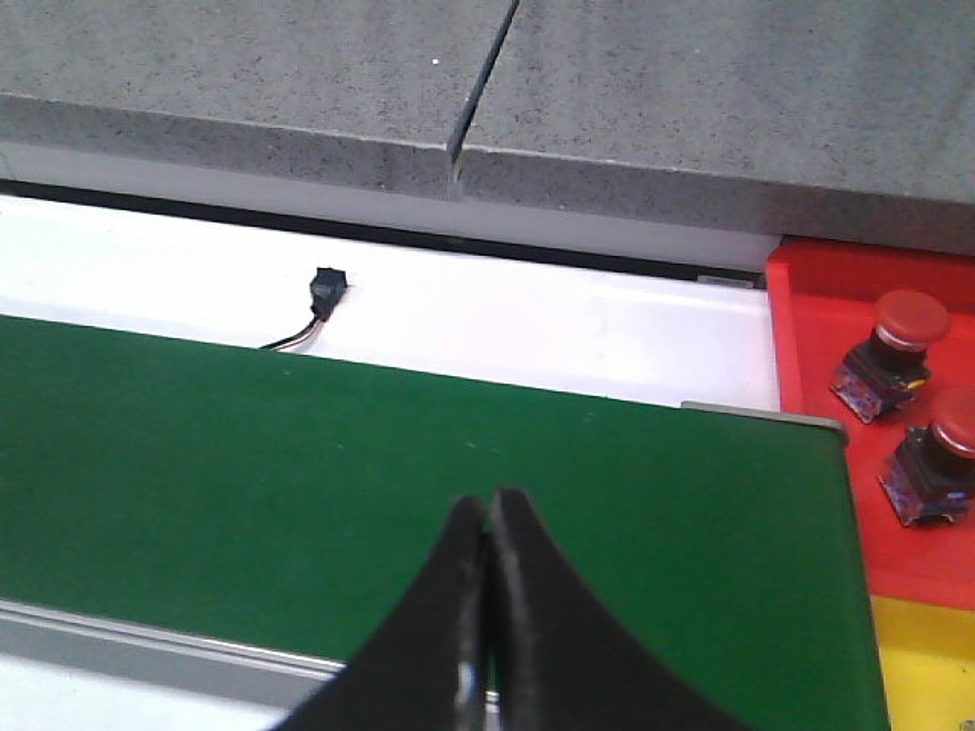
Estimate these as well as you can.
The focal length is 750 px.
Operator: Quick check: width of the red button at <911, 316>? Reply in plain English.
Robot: roughly 3.7 centimetres
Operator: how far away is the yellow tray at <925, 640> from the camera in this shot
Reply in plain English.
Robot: Maybe 35.3 centimetres.
